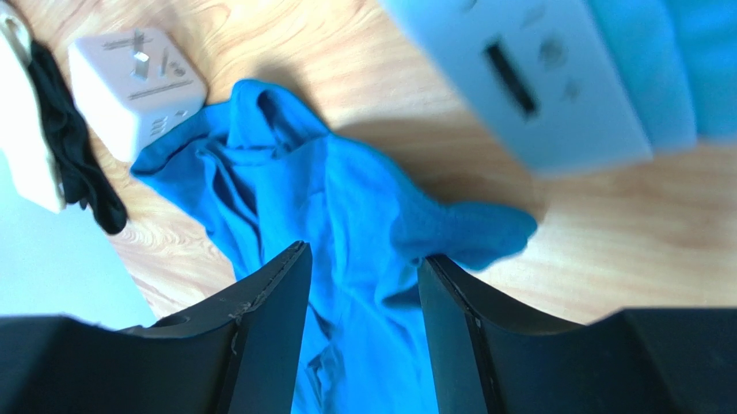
Comparing how far the spot at pixel 215,42 and the spot at pixel 352,256 are from the camera, the farther is the spot at pixel 215,42.
Measured from the camera, the spot at pixel 232,210 is 254 mm away.
The scene depth at the spot at pixel 338,149 is 175 mm.
